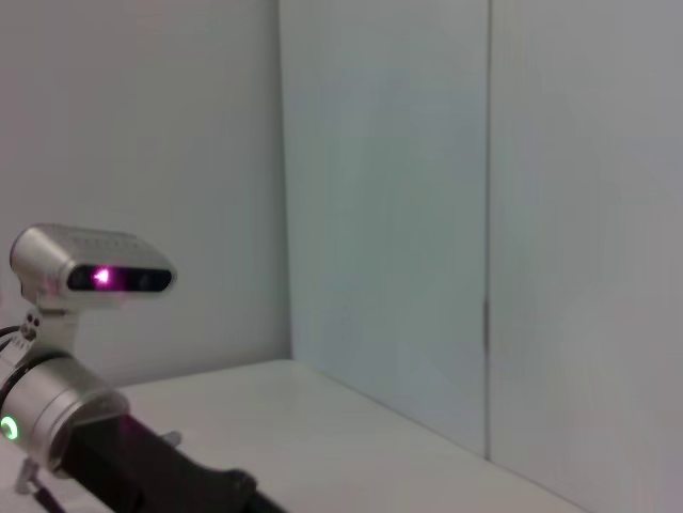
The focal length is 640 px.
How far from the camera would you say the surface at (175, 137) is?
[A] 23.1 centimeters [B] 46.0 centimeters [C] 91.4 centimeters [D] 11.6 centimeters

C

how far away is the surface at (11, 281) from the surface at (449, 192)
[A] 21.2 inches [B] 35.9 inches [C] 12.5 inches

A

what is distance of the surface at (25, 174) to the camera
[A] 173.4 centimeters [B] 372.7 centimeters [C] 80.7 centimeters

C

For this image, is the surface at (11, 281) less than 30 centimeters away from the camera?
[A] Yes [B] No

B

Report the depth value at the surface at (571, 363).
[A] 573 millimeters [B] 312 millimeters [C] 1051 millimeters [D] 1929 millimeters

A

